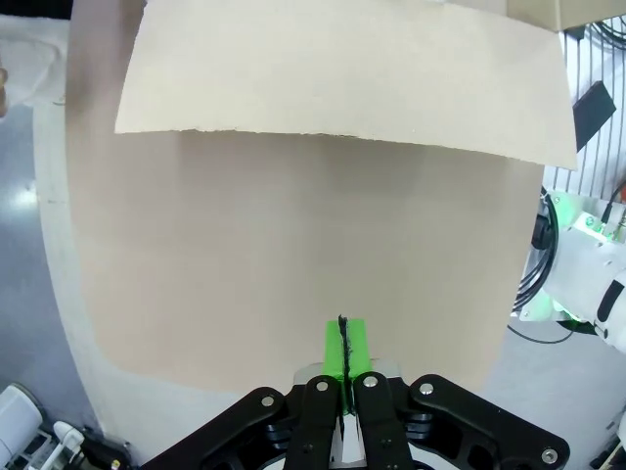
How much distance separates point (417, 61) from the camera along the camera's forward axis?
0.664ft

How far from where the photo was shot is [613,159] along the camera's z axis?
45.5 centimetres

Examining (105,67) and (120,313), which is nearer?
(105,67)

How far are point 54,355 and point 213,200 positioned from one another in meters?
2.088

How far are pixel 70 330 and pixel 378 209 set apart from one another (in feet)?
6.285

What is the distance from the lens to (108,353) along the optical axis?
0.482m

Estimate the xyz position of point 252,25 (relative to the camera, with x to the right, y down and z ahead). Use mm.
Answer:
(-39, -143, 206)

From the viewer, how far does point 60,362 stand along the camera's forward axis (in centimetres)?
169.4

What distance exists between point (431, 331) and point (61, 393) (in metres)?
2.457

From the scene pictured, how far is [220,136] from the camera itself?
365 millimetres

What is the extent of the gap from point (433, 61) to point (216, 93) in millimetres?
142

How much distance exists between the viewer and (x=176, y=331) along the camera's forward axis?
45.3 cm

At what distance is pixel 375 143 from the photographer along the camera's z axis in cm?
35.6

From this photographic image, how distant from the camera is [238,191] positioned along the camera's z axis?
1.257 ft

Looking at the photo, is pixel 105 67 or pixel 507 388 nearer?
pixel 105 67

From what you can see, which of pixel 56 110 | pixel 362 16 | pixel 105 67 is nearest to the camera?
pixel 362 16

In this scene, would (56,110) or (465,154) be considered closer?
(465,154)

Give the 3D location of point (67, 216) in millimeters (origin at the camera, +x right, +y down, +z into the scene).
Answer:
(-1120, -104, 1371)

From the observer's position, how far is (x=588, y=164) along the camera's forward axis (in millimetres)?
464

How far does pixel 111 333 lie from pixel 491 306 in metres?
0.536

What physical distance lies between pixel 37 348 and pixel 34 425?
0.792 meters

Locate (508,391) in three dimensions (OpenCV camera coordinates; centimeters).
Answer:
(90.4, 69.3, 134.8)

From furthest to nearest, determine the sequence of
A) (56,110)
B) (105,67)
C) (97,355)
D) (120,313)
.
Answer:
(97,355) → (56,110) → (120,313) → (105,67)
